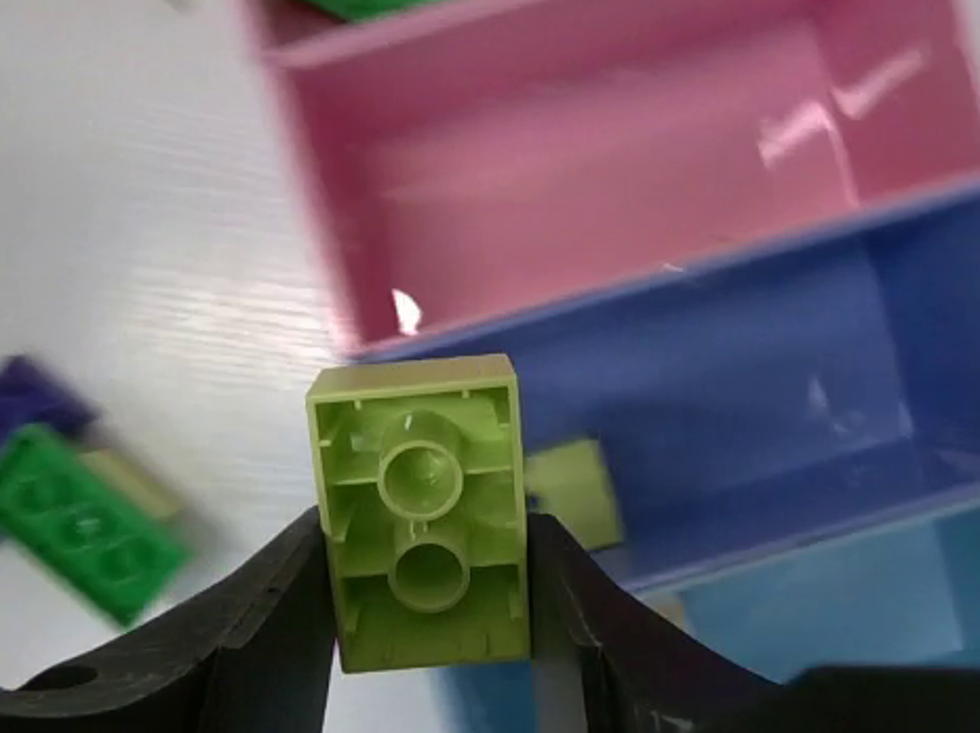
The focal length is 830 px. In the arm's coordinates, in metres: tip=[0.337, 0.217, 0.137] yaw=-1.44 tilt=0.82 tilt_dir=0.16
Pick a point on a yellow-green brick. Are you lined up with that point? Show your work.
Yellow-green brick: pixel (416, 441)
Spot straight below the gripper: (433, 531)
Error right in the picture ≈ -0.001 m
Error up in the picture ≈ 0.018 m
Picture right, in the arm's axes = (cos(yaw), sin(yaw)) = (cos(-1.44), sin(-1.44)) = (0.130, -0.991)
Picture up, in the arm's axes = (-sin(yaw), cos(yaw)) = (0.991, 0.130)
Move = error right × picture right + error up × picture up = -0.001 × (0.130, -0.991) + 0.018 × (0.991, 0.130) = (0.018, 0.003) m
Target = tip + move = (0.337, 0.217) + (0.018, 0.003) = (0.355, 0.220) m
Length of the move = √(0.018² + 0.003²) = 0.018 m
Lined up (within 0.02 m)? 0.018 < 0.02, so yes
